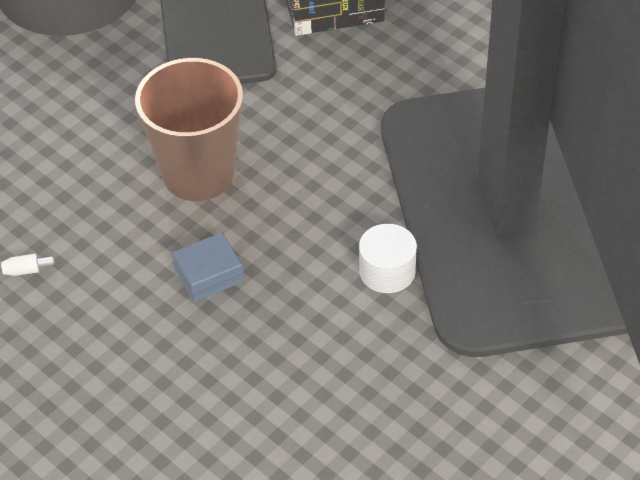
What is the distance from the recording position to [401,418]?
3.211ft

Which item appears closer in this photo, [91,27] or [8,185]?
[8,185]

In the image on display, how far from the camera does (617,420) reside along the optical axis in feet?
3.20

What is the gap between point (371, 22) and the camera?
119.2cm

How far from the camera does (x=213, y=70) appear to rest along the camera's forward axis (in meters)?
1.07

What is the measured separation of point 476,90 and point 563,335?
0.21 meters

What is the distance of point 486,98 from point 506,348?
0.16 meters

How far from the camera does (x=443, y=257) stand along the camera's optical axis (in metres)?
1.04

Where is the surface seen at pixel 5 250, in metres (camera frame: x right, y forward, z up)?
(-0.208, 1.067, -0.007)

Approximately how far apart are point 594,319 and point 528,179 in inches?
3.82

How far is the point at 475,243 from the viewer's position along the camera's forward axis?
1.05 meters

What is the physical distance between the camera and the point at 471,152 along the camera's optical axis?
3.605 feet

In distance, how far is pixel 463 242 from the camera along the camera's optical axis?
1.05 metres

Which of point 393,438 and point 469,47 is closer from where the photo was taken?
point 393,438

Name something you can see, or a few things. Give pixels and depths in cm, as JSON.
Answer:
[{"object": "plug", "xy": [25, 264], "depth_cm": 104.5}, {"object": "block", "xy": [208, 267], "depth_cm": 103.0}]

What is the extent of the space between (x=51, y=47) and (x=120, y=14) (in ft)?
0.19

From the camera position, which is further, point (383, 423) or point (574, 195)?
point (574, 195)

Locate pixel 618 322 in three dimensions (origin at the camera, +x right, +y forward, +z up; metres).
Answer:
(0.187, 1.008, -0.052)
